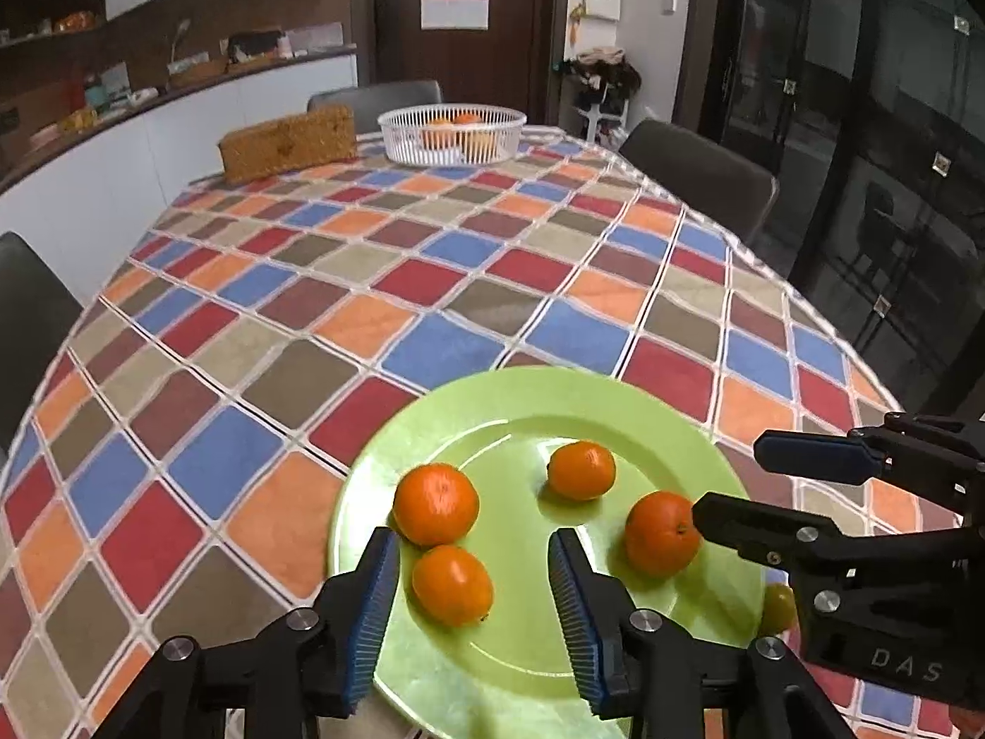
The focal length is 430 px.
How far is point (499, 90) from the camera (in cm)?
174.2
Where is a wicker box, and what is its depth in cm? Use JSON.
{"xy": [295, 142], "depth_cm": 59.9}
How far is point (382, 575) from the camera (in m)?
0.103
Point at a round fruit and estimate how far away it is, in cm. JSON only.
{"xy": [452, 588], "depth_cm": 16.8}
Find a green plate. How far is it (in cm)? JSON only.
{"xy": [492, 686], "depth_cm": 15.8}
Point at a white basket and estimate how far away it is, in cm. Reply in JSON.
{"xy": [417, 138], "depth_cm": 58.4}
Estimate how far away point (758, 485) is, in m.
0.236
